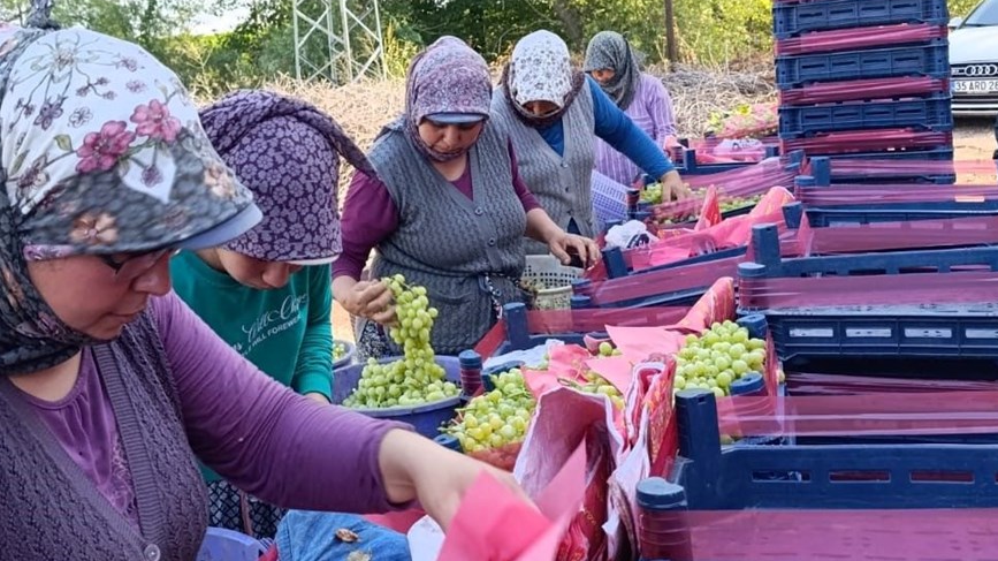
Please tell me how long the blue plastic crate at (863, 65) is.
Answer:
About 0.47 m.
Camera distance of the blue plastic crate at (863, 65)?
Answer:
About 4.45 m.
